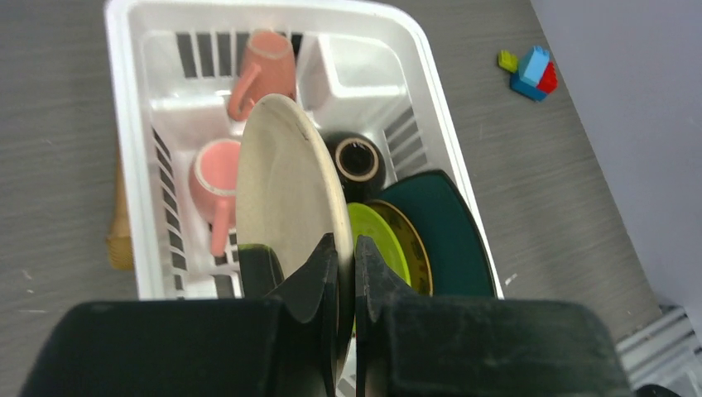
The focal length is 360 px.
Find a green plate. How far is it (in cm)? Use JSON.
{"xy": [369, 225], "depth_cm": 35.7}
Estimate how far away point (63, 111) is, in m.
0.406
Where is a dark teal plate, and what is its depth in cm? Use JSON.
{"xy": [425, 196], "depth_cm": 34.6}
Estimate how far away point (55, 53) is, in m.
0.420
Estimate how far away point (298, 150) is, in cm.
18.6
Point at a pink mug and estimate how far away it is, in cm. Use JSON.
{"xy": [266, 78], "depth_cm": 38.0}
